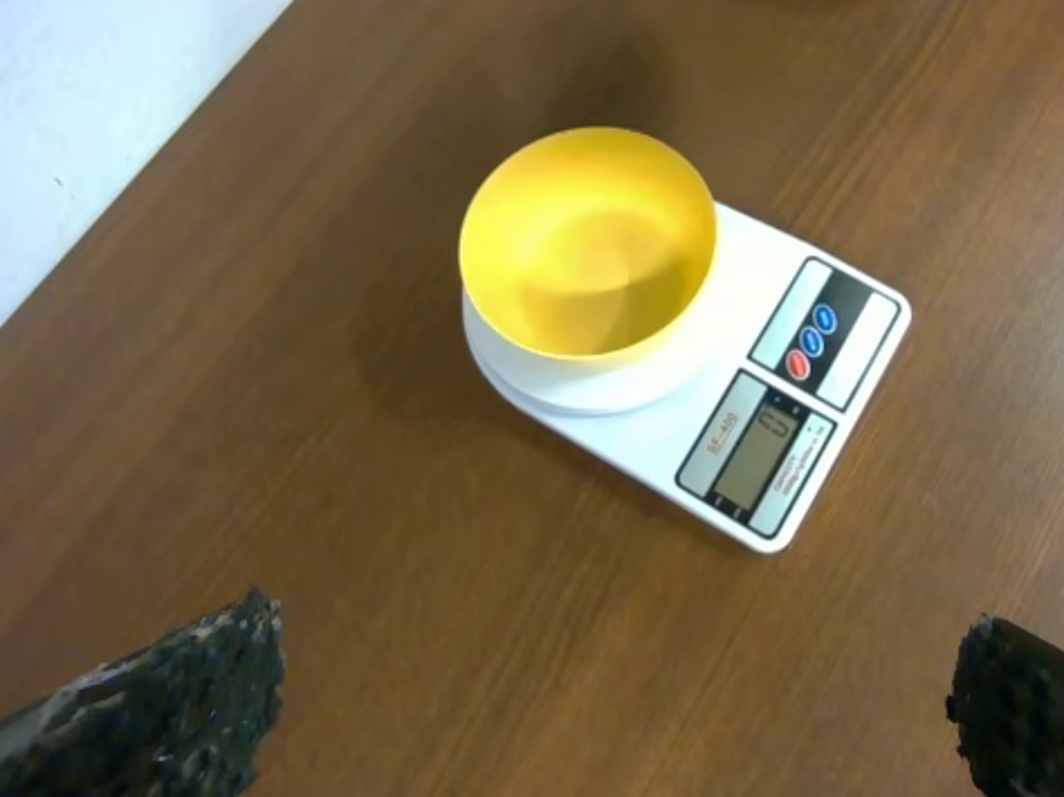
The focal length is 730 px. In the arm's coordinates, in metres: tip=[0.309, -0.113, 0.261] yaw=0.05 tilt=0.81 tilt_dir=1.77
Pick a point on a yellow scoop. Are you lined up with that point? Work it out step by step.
Yellow scoop: pixel (586, 239)
Spot straight below the gripper: (713, 655)
Error right in the picture ≈ -0.057 m
Error up in the picture ≈ 0.203 m
Picture right, in the arm's axes = (cos(yaw), sin(yaw)) = (cos(0.05), sin(0.05)) = (0.999, 0.050)
Picture up, in the arm's axes = (-sin(yaw), cos(yaw)) = (-0.050, 0.999)
Move = error right × picture right + error up × picture up = -0.057 × (0.999, 0.050) + 0.203 × (-0.050, 0.999) = (-0.067, 0.200) m
Target = tip + move = (0.309, -0.113) + (-0.067, 0.200) = (0.242, 0.087) m
Distance to move = √((-0.067)² + 0.200²) = 0.211 m
Lined up (within 0.02 m)? 0.211 ≥ 0.02, so no
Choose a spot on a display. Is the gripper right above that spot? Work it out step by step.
Display: pixel (741, 483)
Spot straight below the gripper: (713, 655)
Error right in the picture ≈ 0.017 m
Error up in the picture ≈ 0.078 m
Picture right, in the arm's axes = (cos(yaw), sin(yaw)) = (cos(0.05), sin(0.05)) = (0.999, 0.050)
Picture up, in the arm's axes = (-sin(yaw), cos(yaw)) = (-0.050, 0.999)
Move = error right × picture right + error up × picture up = 0.017 × (0.999, 0.050) + 0.078 × (-0.050, 0.999) = (0.013, 0.079) m
Target = tip + move = (0.309, -0.113) + (0.013, 0.079) = (0.322, -0.034) m
Distance to move = √(0.013² + 0.079²) = 0.080 m
Lined up (within 0.02 m)? 0.080 ≥ 0.02, so no
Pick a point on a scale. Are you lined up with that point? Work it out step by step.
Scale: pixel (721, 418)
Spot straight below the gripper: (713, 655)
Error right in the picture ≈ 0.009 m
Error up in the picture ≈ 0.111 m
Picture right, in the arm's axes = (cos(yaw), sin(yaw)) = (cos(0.05), sin(0.05)) = (0.999, 0.050)
Picture up, in the arm's axes = (-sin(yaw), cos(yaw)) = (-0.050, 0.999)
Move = error right × picture right + error up × picture up = 0.009 × (0.999, 0.050) + 0.111 × (-0.050, 0.999) = (0.003, 0.111) m
Target = tip + move = (0.309, -0.113) + (0.003, 0.111) = (0.312, -0.002) m
Distance to move = √(0.003² + 0.111²) = 0.111 m
Lined up (within 0.02 m)? 0.111 ≥ 0.02, so no
